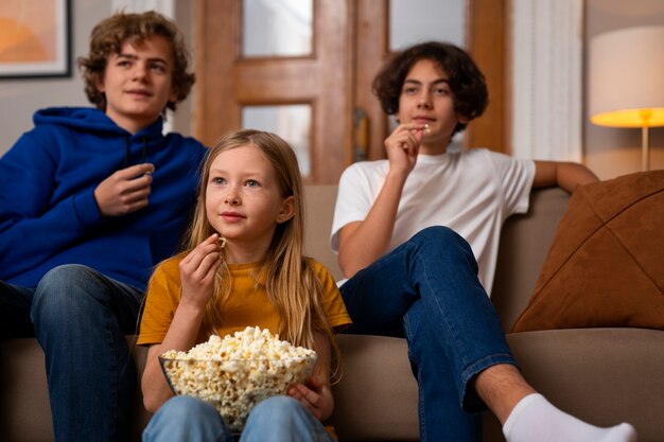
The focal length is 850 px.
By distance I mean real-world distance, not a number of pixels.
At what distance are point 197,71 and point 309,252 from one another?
1732 millimetres

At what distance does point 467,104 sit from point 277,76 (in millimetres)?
1645

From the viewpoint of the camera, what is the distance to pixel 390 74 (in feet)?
7.82

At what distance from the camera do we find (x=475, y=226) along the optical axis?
85.7 inches

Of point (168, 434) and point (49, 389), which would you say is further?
point (49, 389)

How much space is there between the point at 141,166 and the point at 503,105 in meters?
2.04

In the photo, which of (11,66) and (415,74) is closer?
(415,74)

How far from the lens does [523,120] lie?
3455mm

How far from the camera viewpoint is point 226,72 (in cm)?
384

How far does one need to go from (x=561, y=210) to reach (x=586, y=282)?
1.48 ft

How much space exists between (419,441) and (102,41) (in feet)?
4.09

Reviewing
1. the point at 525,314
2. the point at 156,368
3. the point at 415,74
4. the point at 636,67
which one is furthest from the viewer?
the point at 636,67

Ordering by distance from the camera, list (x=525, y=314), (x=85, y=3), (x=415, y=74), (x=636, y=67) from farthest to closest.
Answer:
(x=85, y=3) → (x=636, y=67) → (x=415, y=74) → (x=525, y=314)

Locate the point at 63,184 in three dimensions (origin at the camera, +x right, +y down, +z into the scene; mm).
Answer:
(-641, -86, 2027)

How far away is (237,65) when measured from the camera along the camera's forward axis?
3826mm

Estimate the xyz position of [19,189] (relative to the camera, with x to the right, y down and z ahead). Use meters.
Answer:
(-0.74, -0.08, 2.01)

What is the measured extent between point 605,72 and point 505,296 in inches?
43.7

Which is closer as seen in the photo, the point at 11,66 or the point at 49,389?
the point at 49,389

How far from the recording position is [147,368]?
56.4 inches

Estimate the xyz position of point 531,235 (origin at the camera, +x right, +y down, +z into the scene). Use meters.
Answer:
(0.54, 0.04, 2.30)

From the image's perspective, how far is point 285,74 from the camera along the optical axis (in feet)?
12.4

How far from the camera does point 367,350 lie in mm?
1680

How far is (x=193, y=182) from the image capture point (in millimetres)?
2113
